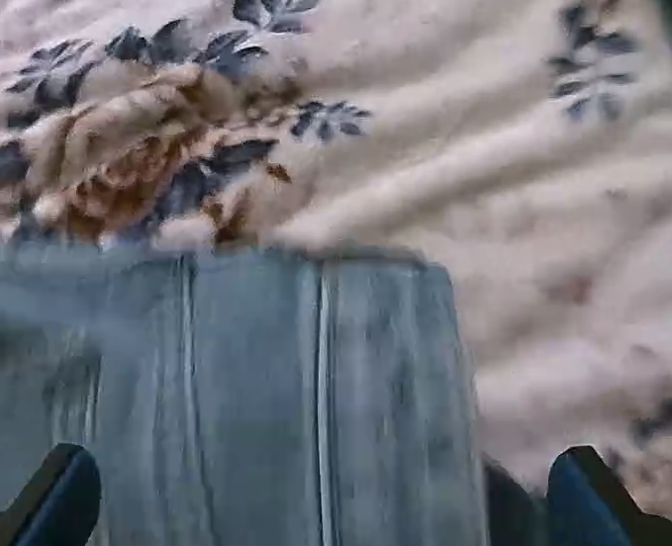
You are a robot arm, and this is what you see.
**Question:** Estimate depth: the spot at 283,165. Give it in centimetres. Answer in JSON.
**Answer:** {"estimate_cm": 24.5}

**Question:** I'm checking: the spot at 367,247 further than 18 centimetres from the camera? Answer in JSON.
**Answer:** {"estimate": true}

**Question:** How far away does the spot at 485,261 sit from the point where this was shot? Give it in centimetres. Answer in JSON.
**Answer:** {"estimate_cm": 23.3}

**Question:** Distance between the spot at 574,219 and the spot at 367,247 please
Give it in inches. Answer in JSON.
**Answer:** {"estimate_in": 3.5}

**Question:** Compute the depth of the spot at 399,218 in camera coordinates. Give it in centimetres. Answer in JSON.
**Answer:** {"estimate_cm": 23.9}

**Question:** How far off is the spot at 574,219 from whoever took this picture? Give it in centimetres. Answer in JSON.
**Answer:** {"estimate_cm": 24.0}

